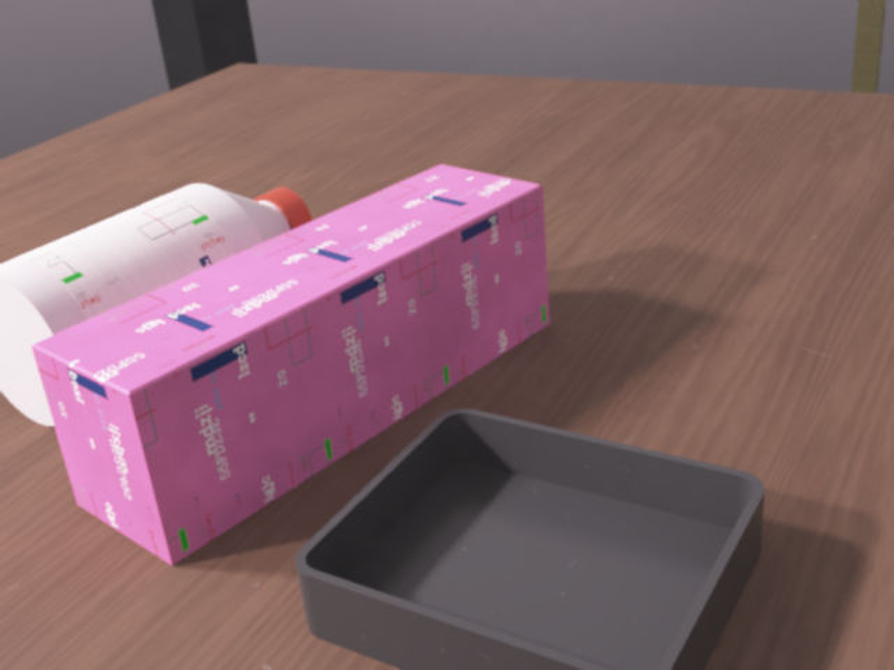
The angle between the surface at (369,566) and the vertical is 89 deg.
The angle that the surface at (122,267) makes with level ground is 43 deg.
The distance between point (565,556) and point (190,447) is 12 centimeters.
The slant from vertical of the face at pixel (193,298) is 90 deg.
